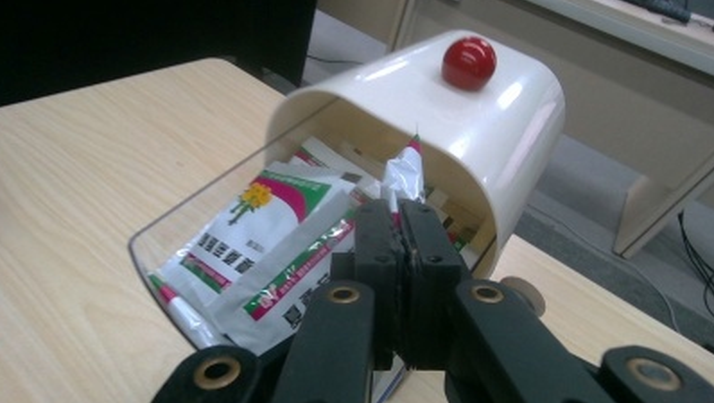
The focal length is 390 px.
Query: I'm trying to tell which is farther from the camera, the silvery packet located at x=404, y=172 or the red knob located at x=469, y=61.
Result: red knob
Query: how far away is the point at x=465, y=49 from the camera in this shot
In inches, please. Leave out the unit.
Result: 7.3
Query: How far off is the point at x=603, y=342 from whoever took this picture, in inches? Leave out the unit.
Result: 14.5
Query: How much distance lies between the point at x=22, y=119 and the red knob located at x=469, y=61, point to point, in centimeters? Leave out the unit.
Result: 46.6
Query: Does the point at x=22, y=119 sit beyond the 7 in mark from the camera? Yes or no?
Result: Yes.
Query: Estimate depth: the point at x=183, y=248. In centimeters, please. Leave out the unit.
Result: 18.4
